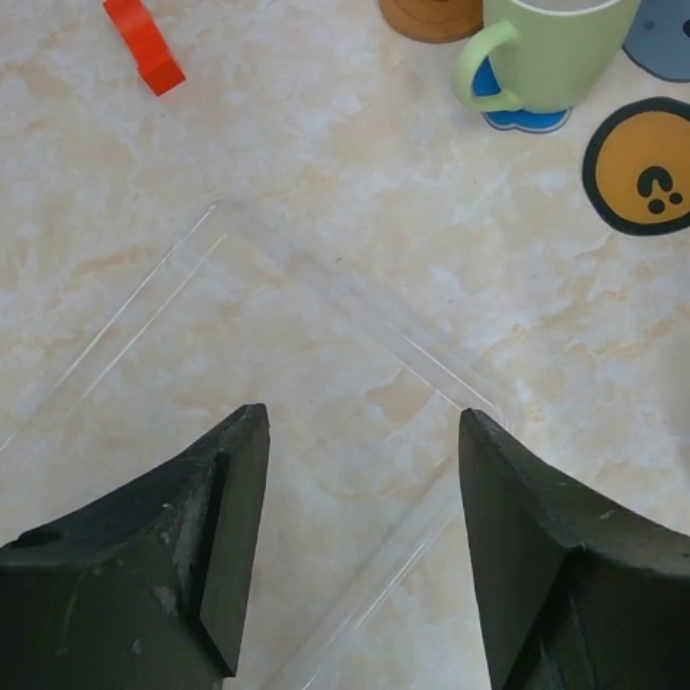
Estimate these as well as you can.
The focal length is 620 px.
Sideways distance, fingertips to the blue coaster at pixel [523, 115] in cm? Right 10.5 cm
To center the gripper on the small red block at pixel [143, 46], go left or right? Left
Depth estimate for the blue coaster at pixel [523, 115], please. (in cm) 39.4 cm
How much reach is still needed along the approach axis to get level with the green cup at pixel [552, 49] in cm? 23.9 cm
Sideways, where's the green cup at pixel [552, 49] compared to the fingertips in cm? Right 9.9 cm
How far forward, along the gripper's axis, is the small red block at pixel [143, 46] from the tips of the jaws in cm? 36.9 cm
